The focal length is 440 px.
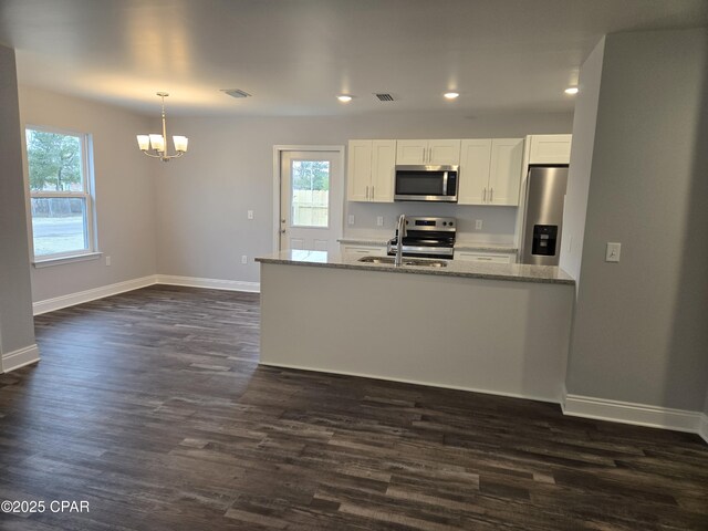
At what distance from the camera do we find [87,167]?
5.39 metres

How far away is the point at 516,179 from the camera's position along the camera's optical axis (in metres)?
4.92

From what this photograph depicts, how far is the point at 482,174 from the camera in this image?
501 centimetres

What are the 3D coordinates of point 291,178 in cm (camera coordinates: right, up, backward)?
(-86, 119, -600)

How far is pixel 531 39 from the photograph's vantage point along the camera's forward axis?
2734 millimetres

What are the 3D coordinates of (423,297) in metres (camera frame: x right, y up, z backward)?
(0.51, -0.23, -3.25)

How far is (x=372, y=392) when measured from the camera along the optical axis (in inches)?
125

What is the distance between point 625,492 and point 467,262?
6.24 feet

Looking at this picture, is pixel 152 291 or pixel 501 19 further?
pixel 152 291

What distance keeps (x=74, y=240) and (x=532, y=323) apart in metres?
5.24

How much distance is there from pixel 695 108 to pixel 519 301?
150cm

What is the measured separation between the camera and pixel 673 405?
2.74 metres

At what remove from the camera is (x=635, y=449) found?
2498mm

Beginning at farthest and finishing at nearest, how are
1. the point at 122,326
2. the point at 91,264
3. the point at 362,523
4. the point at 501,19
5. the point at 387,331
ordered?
the point at 91,264 > the point at 122,326 > the point at 387,331 > the point at 501,19 > the point at 362,523

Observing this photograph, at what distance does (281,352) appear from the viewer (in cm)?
361

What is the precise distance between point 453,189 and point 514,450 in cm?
323

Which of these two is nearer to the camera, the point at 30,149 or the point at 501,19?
the point at 501,19

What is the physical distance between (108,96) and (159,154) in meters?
1.41

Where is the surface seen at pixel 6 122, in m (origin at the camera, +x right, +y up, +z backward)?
(-2.52, 1.04, -3.17)

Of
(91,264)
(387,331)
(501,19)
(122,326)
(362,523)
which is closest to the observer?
(362,523)

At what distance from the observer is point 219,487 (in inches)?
81.3

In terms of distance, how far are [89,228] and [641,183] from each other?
5825 mm
